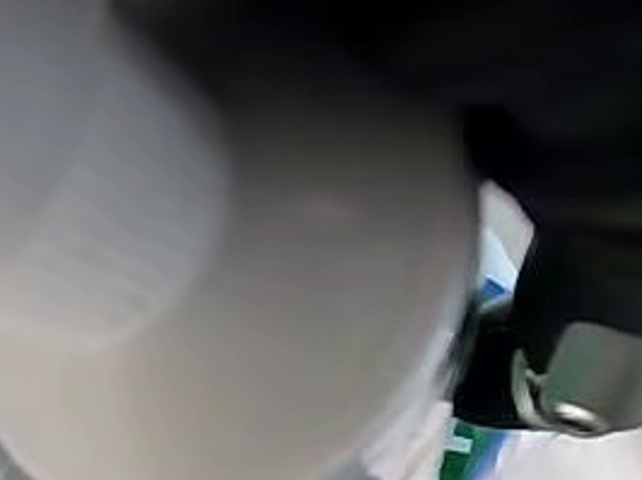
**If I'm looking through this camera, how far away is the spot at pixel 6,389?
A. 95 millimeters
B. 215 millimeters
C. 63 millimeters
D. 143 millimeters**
C

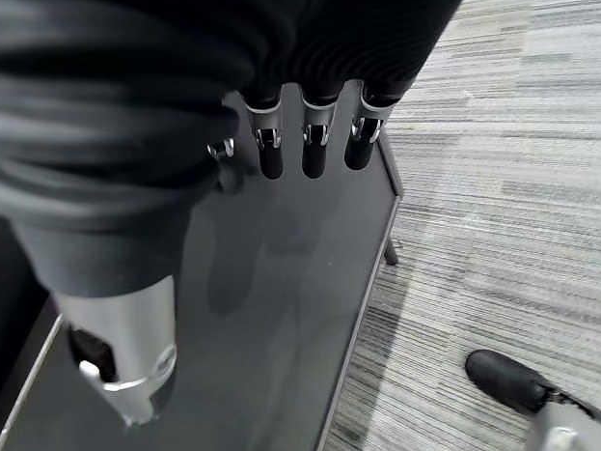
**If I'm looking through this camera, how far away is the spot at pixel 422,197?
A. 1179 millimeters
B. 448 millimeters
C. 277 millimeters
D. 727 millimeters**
D

